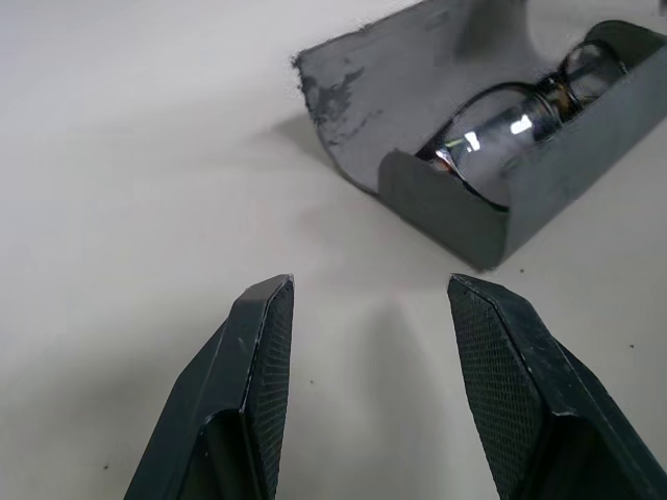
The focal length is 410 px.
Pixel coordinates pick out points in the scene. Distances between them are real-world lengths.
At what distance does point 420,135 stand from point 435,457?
140 mm

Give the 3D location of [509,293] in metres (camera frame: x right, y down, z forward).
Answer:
(0.035, 0.008, 0.083)

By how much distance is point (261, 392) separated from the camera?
0.217ft

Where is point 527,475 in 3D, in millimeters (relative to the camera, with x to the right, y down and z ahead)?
(30, 35, 64)

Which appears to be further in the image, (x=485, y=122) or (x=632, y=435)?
(x=485, y=122)

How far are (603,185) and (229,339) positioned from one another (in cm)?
16.5

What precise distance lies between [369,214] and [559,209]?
7.1 centimetres

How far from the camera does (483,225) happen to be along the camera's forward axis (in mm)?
132

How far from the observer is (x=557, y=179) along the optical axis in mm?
137

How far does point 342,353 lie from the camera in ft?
0.41

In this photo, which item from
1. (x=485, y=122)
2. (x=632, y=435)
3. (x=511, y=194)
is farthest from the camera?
(x=485, y=122)

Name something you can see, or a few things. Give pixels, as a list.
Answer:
- glasses (499,118)

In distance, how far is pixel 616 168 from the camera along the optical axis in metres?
0.17

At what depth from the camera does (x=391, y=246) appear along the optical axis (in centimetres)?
15.4

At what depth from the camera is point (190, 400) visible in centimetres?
6.2

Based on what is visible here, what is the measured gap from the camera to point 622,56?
18.3 cm

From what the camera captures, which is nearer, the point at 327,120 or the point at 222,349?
the point at 222,349

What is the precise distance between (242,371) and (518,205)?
0.322ft
